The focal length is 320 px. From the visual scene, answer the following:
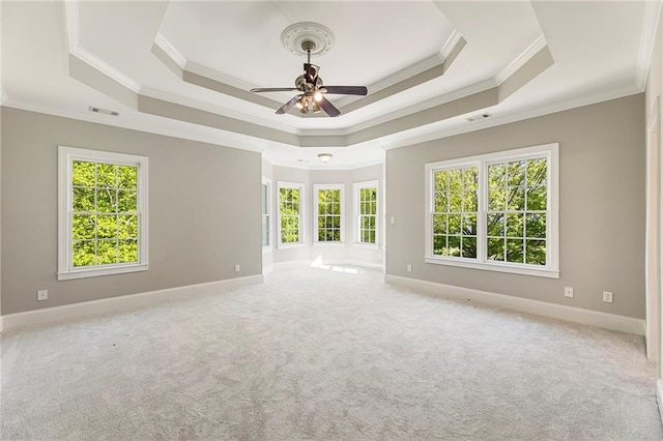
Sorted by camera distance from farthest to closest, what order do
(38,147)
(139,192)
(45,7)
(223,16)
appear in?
1. (139,192)
2. (38,147)
3. (223,16)
4. (45,7)

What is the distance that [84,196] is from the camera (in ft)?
14.0

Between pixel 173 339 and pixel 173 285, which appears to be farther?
pixel 173 285

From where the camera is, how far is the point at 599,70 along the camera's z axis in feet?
10.1

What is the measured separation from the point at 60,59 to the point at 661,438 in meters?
5.19

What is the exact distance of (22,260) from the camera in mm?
3768

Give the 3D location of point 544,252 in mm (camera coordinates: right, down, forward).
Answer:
(2835, 421, 4195)

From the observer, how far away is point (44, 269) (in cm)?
391

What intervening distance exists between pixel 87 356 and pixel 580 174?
564 cm

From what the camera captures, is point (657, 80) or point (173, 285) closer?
point (657, 80)

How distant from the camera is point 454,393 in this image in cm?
227

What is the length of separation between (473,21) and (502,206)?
8.99 ft

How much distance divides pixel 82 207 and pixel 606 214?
6.55 m

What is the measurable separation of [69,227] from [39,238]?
1.04 feet

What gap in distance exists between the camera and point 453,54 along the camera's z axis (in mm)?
3426

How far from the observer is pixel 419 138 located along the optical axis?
5473mm

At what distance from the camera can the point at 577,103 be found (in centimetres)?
380

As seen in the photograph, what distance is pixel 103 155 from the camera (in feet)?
14.2

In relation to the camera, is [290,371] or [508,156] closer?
[290,371]

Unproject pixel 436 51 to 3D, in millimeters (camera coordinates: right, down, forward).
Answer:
(1179, -1898, 3531)

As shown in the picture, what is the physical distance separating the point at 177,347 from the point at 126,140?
123 inches

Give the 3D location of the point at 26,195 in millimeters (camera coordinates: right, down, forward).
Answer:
(-3677, -306, 3797)

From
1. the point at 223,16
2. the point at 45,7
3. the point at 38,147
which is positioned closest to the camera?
the point at 45,7
